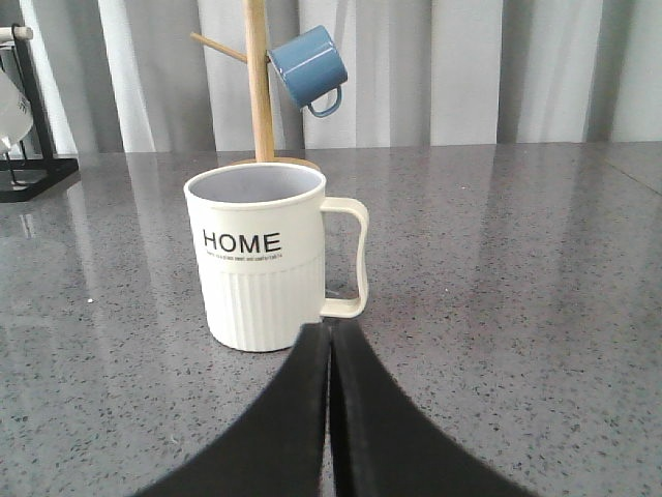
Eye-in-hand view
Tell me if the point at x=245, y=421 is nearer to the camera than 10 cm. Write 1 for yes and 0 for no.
1
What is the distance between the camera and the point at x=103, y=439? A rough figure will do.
About 24 cm.
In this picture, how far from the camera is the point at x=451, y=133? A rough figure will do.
About 73 cm.
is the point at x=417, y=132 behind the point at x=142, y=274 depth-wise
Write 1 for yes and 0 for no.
1
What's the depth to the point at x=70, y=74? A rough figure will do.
About 73 cm.
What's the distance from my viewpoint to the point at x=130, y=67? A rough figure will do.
About 71 cm.
